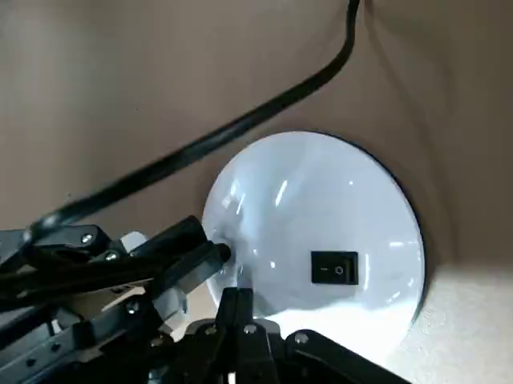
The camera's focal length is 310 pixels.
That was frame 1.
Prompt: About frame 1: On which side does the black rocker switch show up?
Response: right

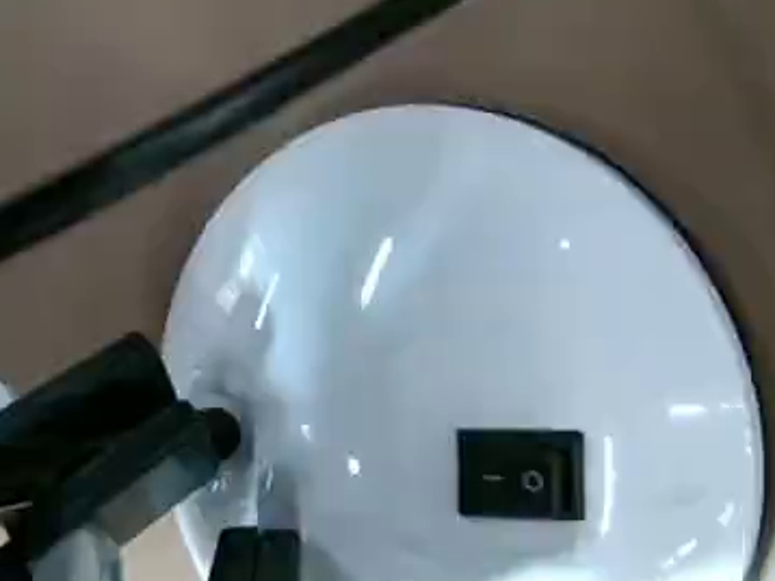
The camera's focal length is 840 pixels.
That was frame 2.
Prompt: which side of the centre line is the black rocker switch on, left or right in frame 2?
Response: right

